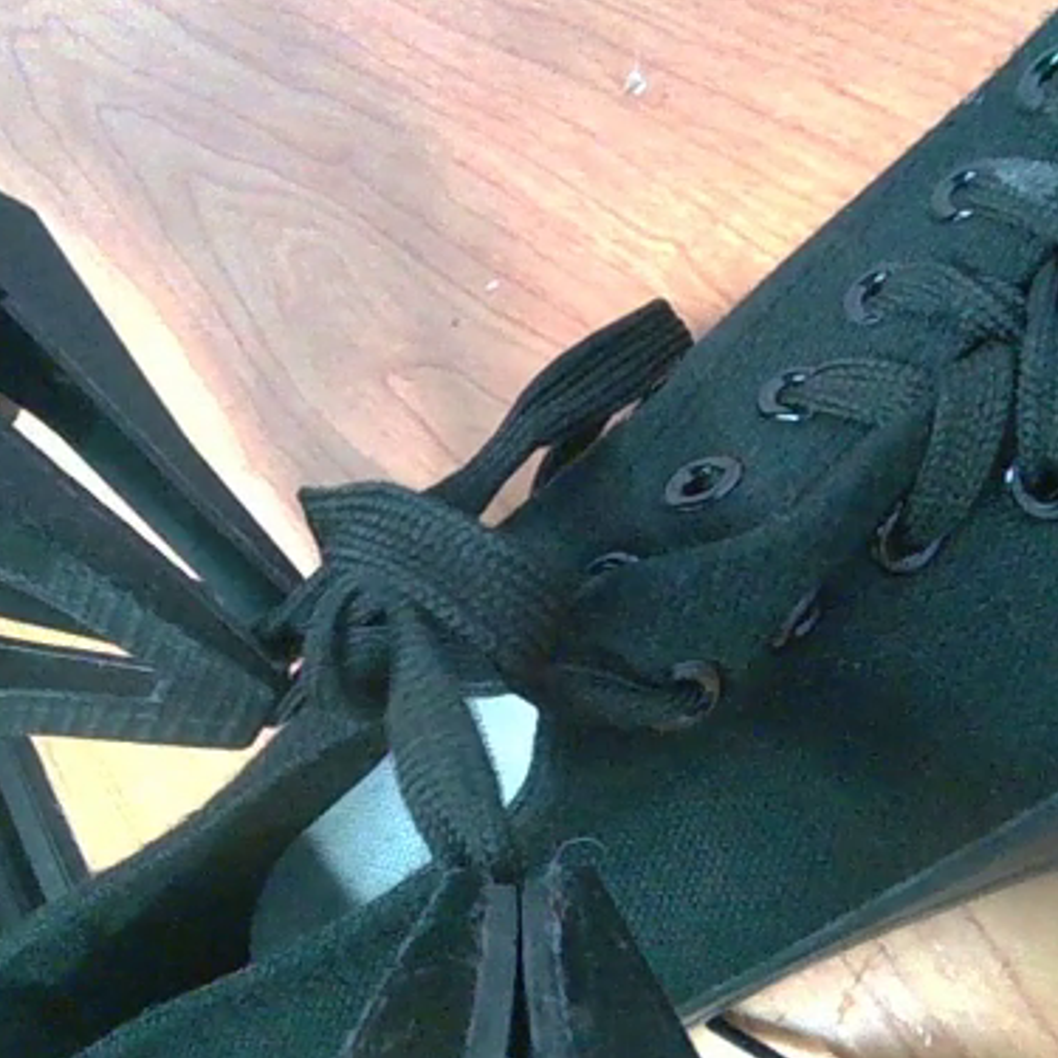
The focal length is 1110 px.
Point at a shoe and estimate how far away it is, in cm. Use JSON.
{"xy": [960, 574], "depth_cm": 12.4}
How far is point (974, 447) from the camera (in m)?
0.117
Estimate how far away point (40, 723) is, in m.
0.153
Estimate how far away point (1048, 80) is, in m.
0.129
